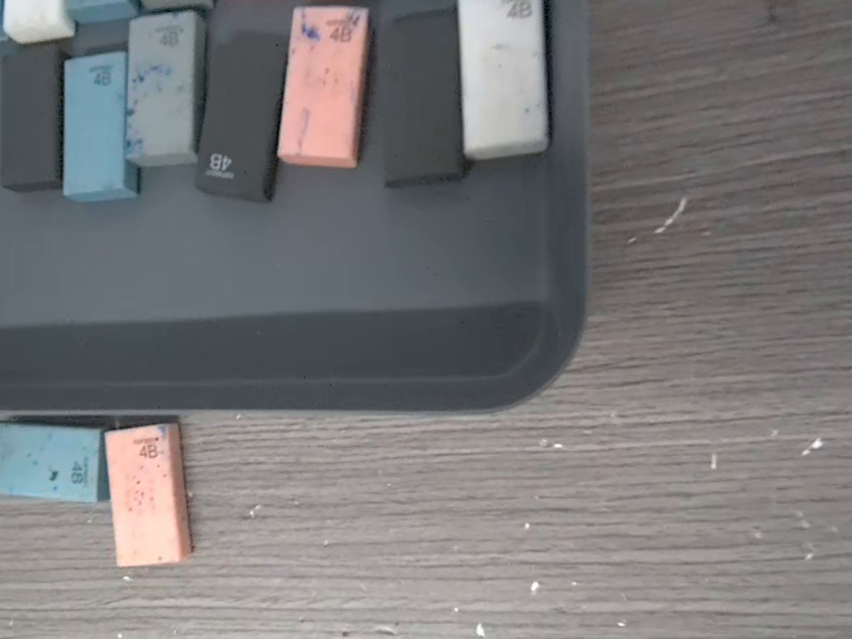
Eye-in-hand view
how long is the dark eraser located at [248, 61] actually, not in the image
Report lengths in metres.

close to 0.051 metres

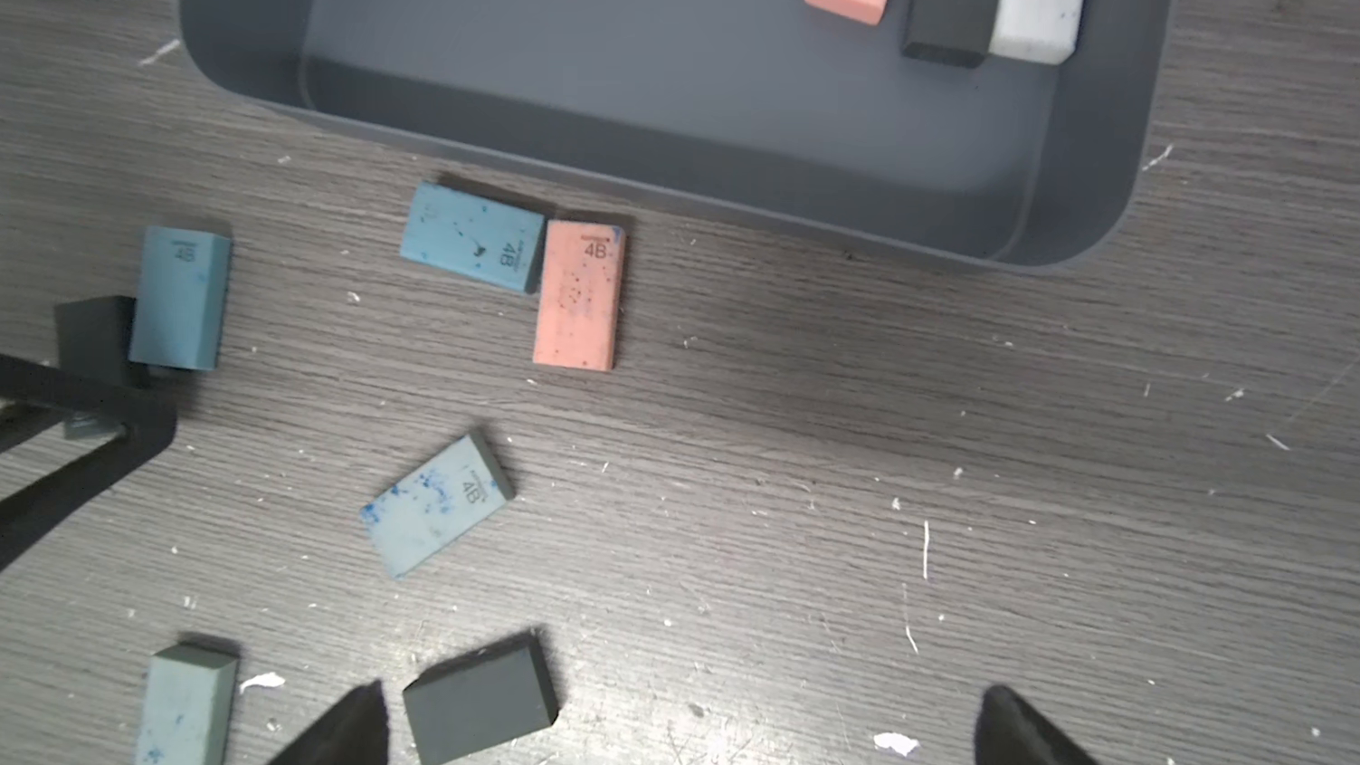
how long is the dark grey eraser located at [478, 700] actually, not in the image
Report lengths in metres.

close to 0.046 metres

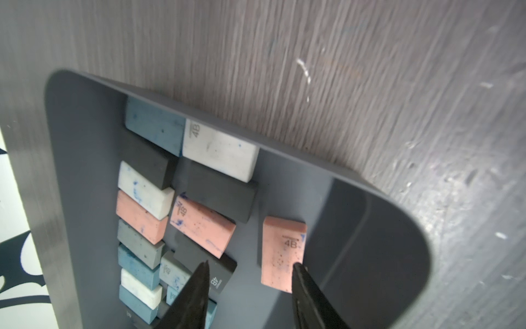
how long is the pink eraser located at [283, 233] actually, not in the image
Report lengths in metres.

close to 0.043 metres

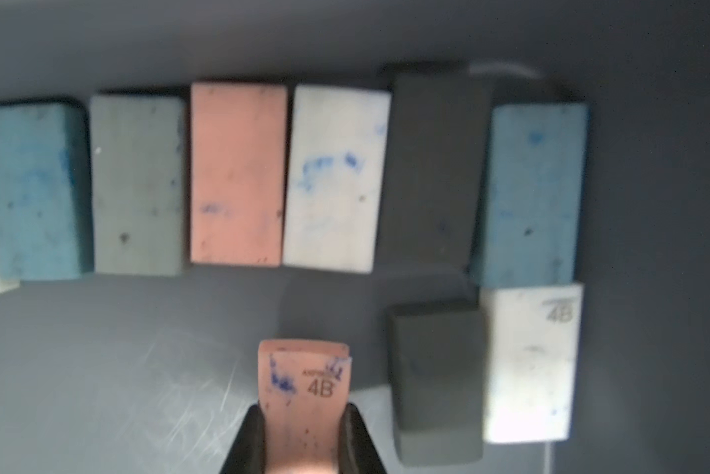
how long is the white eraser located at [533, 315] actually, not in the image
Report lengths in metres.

close to 0.044 metres

